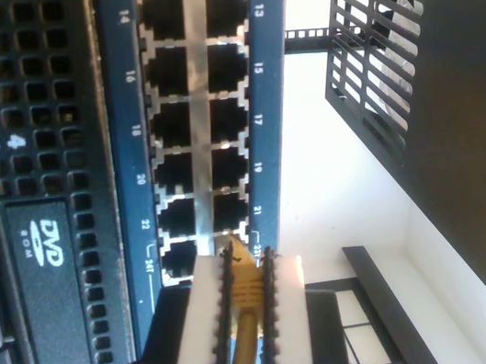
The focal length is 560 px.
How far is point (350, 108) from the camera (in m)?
0.55
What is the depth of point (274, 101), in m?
0.14
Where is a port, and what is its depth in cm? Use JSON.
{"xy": [170, 125], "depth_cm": 14.3}
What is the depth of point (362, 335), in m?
3.91
